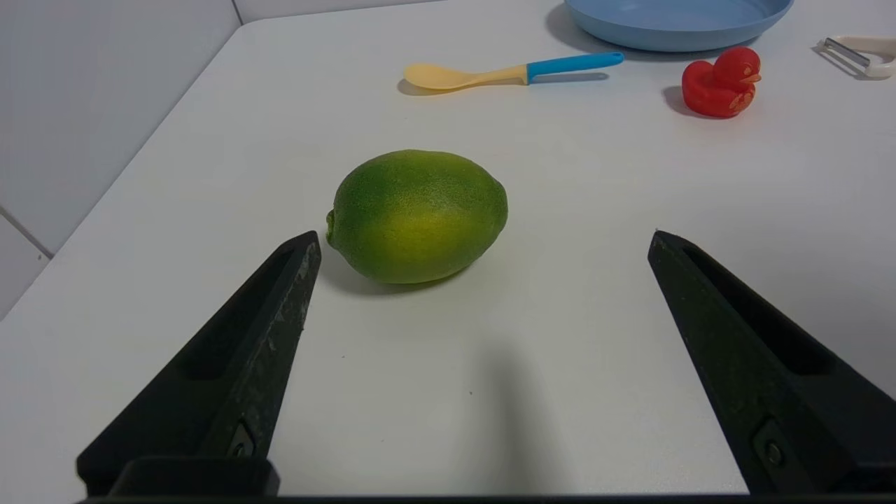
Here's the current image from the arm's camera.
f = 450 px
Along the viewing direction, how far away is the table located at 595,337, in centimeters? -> Around 20.2 centimeters.
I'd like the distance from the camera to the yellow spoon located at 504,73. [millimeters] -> Depth: 373 millimeters.
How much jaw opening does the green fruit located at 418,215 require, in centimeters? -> About 8.4 centimeters.
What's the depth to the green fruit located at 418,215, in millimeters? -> Its depth is about 190 millimeters.
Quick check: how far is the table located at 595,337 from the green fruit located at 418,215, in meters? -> My estimate is 0.096 meters.
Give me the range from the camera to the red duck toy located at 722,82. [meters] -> The depth is 0.303 meters.
